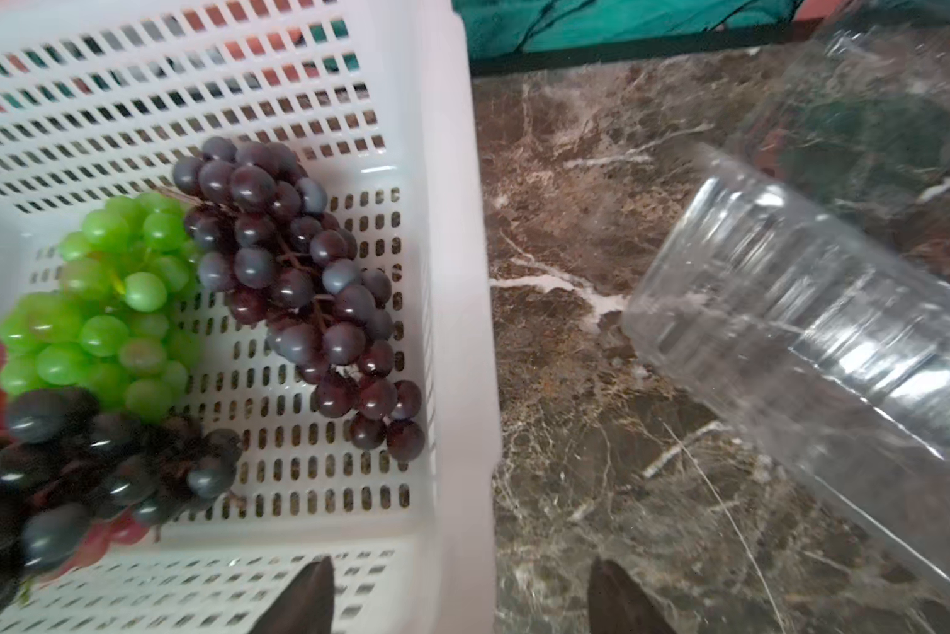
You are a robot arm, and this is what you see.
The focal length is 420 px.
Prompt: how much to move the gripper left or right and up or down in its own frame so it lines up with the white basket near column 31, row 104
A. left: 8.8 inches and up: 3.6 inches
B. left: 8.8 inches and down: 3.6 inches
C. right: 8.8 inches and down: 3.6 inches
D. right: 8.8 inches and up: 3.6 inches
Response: A.

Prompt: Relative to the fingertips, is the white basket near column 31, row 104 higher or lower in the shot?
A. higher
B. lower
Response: A.

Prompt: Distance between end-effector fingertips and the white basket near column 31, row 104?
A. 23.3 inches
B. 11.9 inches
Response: B.

